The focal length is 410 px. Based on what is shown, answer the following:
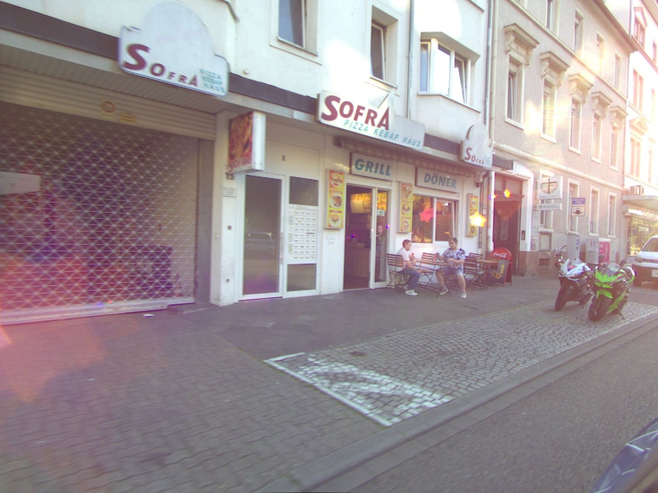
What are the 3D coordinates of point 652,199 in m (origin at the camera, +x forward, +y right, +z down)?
(24.17, 18.43, -2.57)

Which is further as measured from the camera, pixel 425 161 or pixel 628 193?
pixel 628 193

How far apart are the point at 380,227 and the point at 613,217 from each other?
743 inches

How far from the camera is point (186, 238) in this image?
27.2 feet

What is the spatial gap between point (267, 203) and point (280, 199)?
2.25 metres

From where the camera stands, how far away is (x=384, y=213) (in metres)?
10.2

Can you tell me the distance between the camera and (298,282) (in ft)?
26.8

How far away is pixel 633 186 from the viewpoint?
78.6 feet

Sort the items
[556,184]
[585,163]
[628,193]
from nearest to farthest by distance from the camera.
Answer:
[556,184], [585,163], [628,193]

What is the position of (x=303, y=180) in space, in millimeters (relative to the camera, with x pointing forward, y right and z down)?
(9197, -586, -1422)

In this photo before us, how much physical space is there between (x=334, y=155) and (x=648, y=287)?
1183 centimetres

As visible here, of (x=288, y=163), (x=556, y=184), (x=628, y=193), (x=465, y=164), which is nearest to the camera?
(x=288, y=163)

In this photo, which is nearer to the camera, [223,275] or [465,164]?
[223,275]

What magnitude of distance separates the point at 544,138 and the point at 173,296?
48.4 feet

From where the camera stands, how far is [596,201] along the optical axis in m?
20.5

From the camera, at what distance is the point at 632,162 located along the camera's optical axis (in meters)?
23.9

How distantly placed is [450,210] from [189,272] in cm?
839

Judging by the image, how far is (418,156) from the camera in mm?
10339

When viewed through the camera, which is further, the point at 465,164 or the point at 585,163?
the point at 585,163

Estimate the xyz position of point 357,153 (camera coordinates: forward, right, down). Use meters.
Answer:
(9.15, 0.64, -1.99)

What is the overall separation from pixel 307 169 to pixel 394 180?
2.75 metres

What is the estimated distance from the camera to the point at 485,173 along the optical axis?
41.6 ft

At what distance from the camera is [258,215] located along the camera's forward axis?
32.7 ft
